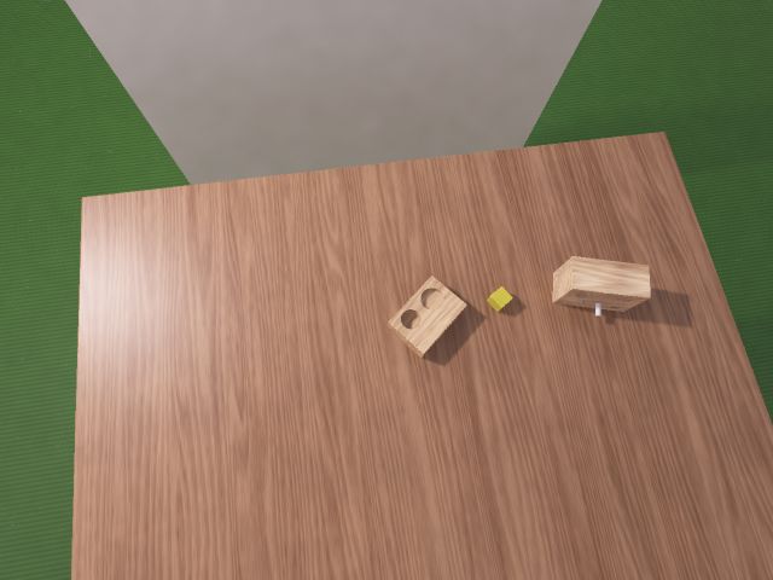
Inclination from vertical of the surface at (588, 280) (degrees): 90 deg
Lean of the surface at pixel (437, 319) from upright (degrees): 90 deg
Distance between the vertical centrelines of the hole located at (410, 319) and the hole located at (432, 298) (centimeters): 4 centimetres
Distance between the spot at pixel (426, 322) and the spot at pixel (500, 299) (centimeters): 10 centimetres
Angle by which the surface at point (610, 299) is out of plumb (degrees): 1 deg
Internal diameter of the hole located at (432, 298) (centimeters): 3 centimetres
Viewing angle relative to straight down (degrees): 17 deg
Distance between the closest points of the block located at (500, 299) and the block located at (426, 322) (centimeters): 3 centimetres
